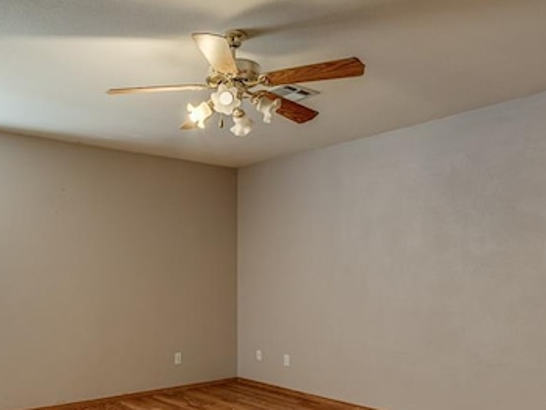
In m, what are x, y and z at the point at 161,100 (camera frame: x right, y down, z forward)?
(-0.80, -0.73, 3.59)

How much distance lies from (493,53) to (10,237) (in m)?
3.76

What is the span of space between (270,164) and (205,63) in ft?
9.07

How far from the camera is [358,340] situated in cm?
476

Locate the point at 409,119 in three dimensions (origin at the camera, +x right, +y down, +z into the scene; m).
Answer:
(1.05, -0.66, 4.42)

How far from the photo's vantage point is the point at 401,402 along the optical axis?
4402 millimetres

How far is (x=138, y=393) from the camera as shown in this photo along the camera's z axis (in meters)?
4.85

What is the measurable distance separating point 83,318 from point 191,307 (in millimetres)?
1273

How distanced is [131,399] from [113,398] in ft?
0.63

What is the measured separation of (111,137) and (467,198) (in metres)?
2.99

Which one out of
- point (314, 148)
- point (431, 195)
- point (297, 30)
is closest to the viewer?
point (297, 30)

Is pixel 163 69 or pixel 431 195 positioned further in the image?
pixel 431 195

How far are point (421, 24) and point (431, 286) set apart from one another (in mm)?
2303

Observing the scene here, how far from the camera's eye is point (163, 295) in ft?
17.1

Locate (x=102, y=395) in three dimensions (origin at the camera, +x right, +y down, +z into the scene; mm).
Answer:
(-1649, 1847, 4570)

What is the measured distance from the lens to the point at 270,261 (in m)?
5.60

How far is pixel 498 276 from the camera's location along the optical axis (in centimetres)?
404

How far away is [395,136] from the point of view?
4.74 m

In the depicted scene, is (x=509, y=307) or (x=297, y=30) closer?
(x=297, y=30)

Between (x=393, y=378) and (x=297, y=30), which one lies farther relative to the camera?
(x=393, y=378)

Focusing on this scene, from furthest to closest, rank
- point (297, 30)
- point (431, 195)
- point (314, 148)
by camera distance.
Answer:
point (314, 148), point (431, 195), point (297, 30)

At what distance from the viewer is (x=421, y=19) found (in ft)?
8.92

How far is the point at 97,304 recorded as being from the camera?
4649mm
